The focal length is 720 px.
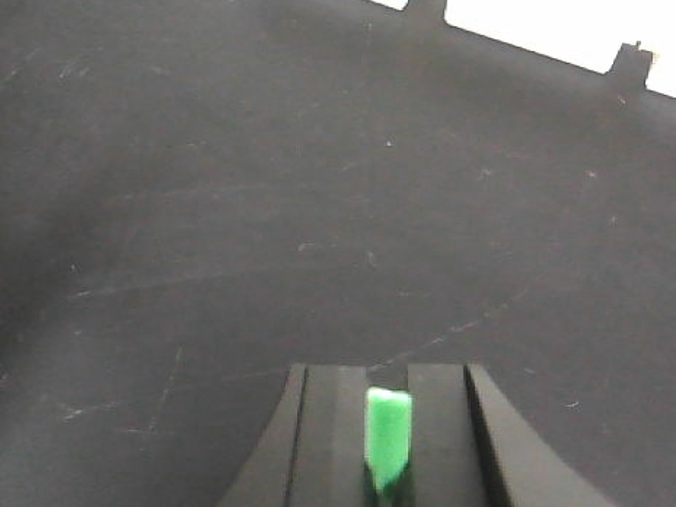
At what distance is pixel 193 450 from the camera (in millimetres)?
358

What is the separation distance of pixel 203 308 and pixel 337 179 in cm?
12.0

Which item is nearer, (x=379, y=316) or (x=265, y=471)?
(x=265, y=471)

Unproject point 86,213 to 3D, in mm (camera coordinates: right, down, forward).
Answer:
(-147, -24, 433)

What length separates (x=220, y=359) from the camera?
1.262 ft

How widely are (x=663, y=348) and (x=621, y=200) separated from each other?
4.20 inches

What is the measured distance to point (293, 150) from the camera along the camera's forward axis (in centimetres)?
46.9

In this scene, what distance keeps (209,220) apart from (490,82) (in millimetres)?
230

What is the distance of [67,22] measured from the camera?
0.53 m

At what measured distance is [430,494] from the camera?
8.1 cm

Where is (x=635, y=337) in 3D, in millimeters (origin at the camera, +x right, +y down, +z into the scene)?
(170, 48, 404)

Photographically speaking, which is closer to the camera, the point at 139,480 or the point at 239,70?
the point at 139,480

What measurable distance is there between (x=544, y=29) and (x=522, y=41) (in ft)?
0.07

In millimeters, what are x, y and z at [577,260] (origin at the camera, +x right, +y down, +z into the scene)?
(146, 4, 431)

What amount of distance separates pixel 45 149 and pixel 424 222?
23.9 cm

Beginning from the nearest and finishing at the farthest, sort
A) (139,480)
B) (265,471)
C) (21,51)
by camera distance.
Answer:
1. (265,471)
2. (139,480)
3. (21,51)

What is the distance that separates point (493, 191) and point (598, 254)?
0.08 meters

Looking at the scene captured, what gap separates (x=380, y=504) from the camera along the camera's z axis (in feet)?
0.32

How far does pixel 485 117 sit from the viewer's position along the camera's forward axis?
0.49 m

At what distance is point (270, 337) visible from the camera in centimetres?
39.3

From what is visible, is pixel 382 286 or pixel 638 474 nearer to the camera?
pixel 638 474

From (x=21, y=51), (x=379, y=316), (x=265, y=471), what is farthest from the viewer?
(x=21, y=51)

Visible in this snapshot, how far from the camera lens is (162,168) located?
0.46 metres
